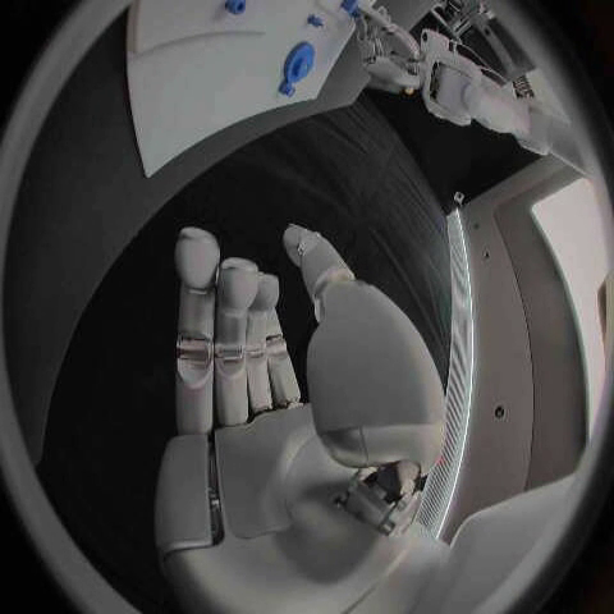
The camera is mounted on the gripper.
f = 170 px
Is the point at (164, 197) at a shallower depth than the point at (415, 216)? -> Yes.
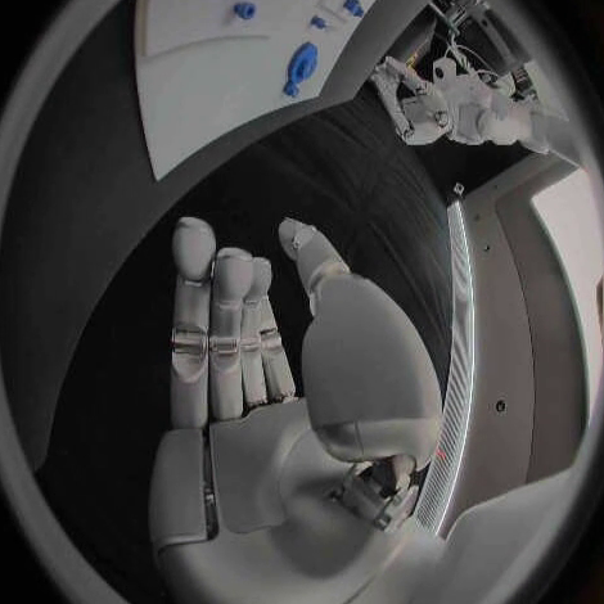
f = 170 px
Is the point at (291, 143) at a shallower depth than the point at (352, 175)? -> Yes.
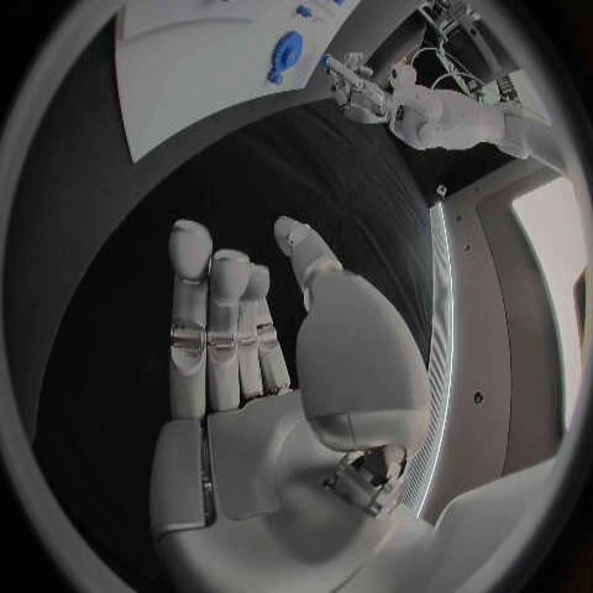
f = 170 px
Is the point at (379, 229) at a shallower depth than the point at (421, 219)? -> Yes.
